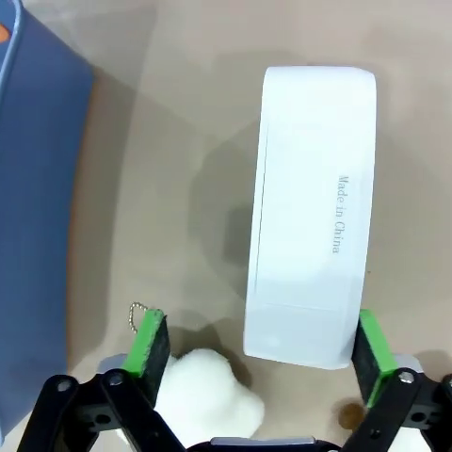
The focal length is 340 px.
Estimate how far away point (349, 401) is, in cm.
20.2
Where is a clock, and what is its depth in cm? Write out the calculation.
Pixel: (314, 206)
Edge pixels: (253, 211), (369, 221)
Apparent size = sqrt((369 - 253)^2 + (221 - 211)^2) = 116 px
True size ≈ 4.6 cm
Distance = focal length * true size / apparent size = 340 * 4.6 / 116 = 13.5 cm
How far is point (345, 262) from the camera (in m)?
0.128
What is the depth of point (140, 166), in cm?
21.1
